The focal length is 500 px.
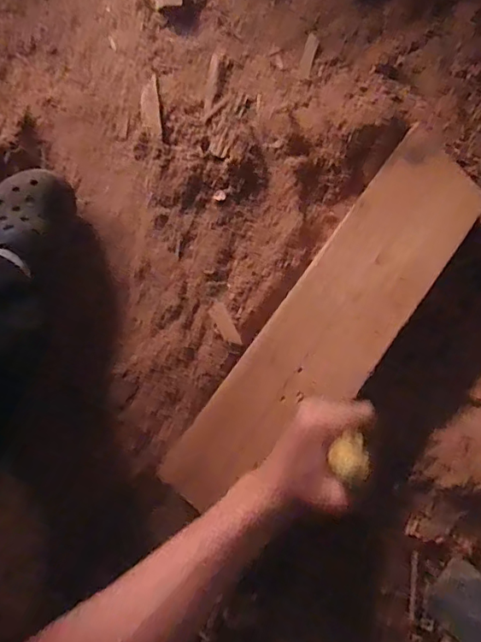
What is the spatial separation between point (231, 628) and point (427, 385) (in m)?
0.337

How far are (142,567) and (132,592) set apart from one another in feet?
0.064

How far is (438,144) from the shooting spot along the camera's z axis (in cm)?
59.7

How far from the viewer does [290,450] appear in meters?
0.368

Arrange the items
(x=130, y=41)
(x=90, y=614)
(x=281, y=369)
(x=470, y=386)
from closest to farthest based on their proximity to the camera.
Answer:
(x=90, y=614)
(x=281, y=369)
(x=470, y=386)
(x=130, y=41)

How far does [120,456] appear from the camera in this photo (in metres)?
0.572

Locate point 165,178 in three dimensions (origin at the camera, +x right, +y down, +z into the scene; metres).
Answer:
(-0.096, -0.182, 0.635)

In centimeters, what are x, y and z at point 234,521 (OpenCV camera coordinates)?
(-0.4, 14.2, 36.9)

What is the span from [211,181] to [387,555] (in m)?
0.483

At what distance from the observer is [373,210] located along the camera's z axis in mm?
564

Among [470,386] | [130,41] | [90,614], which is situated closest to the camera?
[90,614]

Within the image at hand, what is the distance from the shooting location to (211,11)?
694mm

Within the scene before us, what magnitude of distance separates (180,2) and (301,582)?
76.5 cm

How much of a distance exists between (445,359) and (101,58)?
0.606 m

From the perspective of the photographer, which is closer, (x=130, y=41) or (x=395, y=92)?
(x=395, y=92)

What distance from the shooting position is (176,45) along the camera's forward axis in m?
0.689

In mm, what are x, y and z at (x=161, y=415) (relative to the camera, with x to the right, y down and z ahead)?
(-89, 105, 576)

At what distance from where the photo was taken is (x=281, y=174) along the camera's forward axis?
64.0cm

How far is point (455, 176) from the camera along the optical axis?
1.858 feet

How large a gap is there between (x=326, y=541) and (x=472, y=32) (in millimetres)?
675

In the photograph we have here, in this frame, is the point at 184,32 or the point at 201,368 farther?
the point at 184,32

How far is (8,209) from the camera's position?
560 mm

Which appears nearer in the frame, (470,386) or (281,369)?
(281,369)
